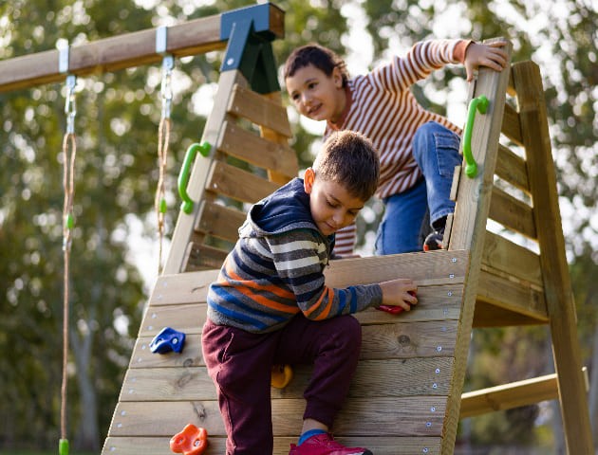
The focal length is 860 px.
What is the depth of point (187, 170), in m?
4.117
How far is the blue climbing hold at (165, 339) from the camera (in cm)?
356.6
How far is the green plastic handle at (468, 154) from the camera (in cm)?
319.9
